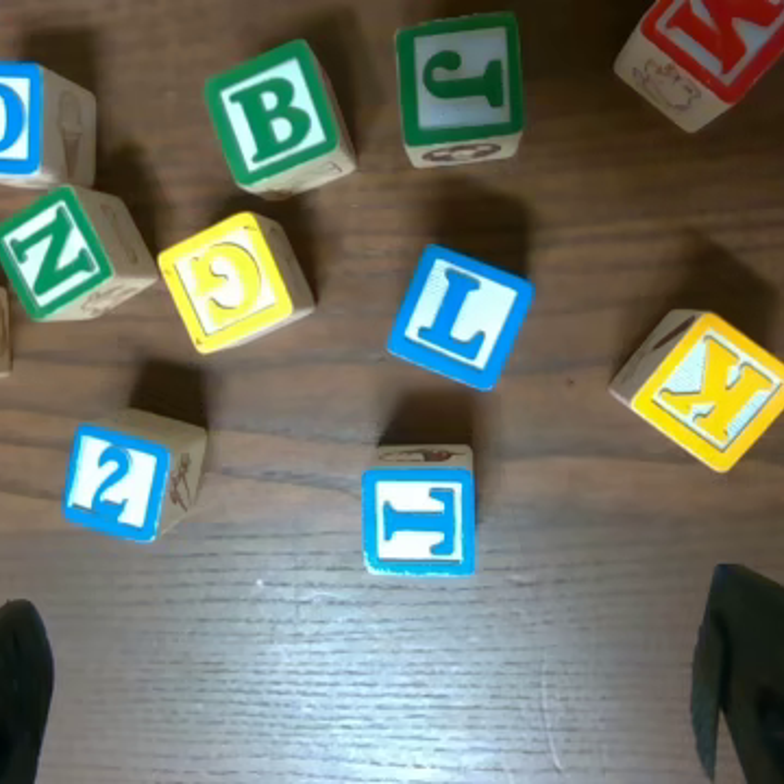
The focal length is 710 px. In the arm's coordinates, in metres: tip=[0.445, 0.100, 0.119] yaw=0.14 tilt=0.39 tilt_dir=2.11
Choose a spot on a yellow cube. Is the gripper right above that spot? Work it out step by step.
Yellow cube: pixel (234, 273)
Spot straight below the gripper: (412, 494)
Offset right in the image ~ -0.048 m
Offset up in the image ~ 0.058 m
Image right, in the arm's axes = (cos(yaw), sin(yaw)) = (cos(0.14), sin(0.14)) = (0.990, 0.140)
Image up, in the arm's axes = (-sin(yaw), cos(yaw)) = (-0.140, 0.990)
Move = offset right * image right + offset up * image up = -0.048 * (0.990, 0.140) + 0.058 * (-0.140, 0.990) = (-0.056, 0.051) m
Goal = tip + move = (0.445, 0.100) + (-0.056, 0.051) = (0.389, 0.151) m
Distance to move = sqrt((-0.056)**2 + 0.051**2) = 0.076 m
Lined up (within 0.02 m)? 0.076 >= 0.02, so no
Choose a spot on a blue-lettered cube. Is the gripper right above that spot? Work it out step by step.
Blue-lettered cube: pixel (464, 308)
Spot straight below the gripper: (412, 494)
Offset right in the image ~ 0.013 m
Offset up in the image ~ 0.050 m
Image right, in the arm's axes = (cos(yaw), sin(yaw)) = (cos(0.14), sin(0.14)) = (0.990, 0.140)
Image up, in the arm's axes = (-sin(yaw), cos(yaw)) = (-0.140, 0.990)
Move = offset right * image right + offset up * image up = 0.013 * (0.990, 0.140) + 0.050 * (-0.140, 0.990) = (0.006, 0.051) m
Goal = tip + move = (0.445, 0.100) + (0.006, 0.051) = (0.451, 0.151) m
Distance to move = sqrt(0.006**2 + 0.051**2) = 0.051 m
Lined up (within 0.02 m)? 0.051 >= 0.02, so no
